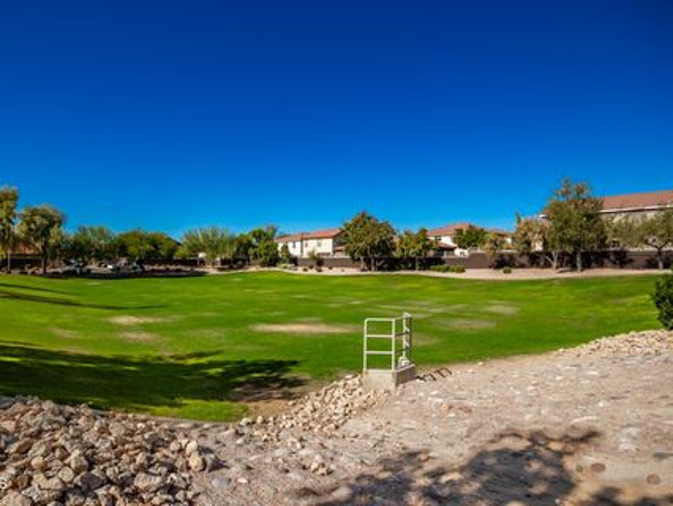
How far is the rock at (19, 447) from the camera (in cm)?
586.9
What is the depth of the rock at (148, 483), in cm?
580.9
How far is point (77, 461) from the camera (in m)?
5.621
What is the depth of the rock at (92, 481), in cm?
547.7
